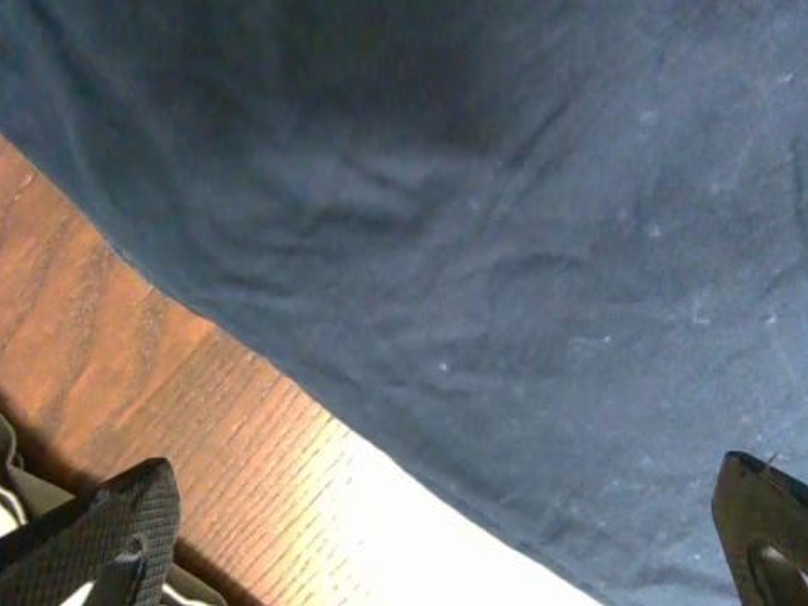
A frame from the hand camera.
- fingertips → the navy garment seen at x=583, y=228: 0.115 m
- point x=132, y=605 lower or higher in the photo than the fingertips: lower
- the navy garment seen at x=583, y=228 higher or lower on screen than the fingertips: higher
